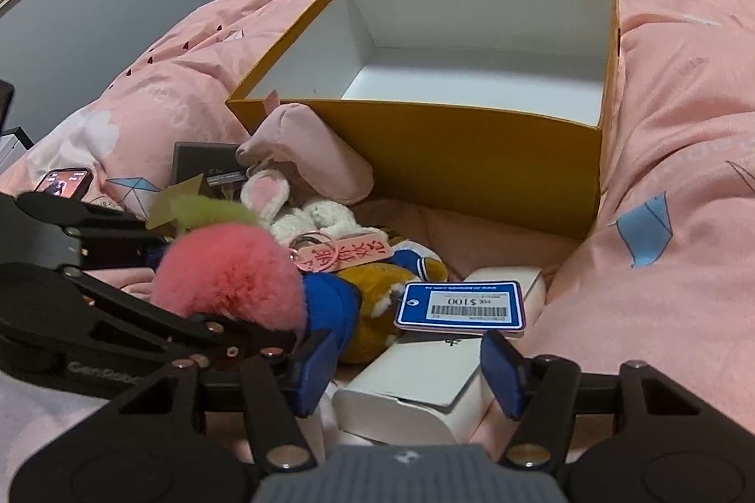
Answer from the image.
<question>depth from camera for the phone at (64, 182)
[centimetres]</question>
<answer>The phone at (64, 182) sits about 27.5 cm away.</answer>
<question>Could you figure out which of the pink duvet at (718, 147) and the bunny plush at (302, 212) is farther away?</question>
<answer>The bunny plush, it's more distant.</answer>
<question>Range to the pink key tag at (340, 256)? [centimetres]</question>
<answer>22.6 cm from the camera.</answer>
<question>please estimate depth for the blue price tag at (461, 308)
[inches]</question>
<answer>It's roughly 7.6 in from the lens.</answer>
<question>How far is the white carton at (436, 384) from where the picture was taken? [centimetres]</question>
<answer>15.5 cm.</answer>
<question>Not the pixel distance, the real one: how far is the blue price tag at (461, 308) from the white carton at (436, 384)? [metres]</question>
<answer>Somewhere around 0.047 m.</answer>
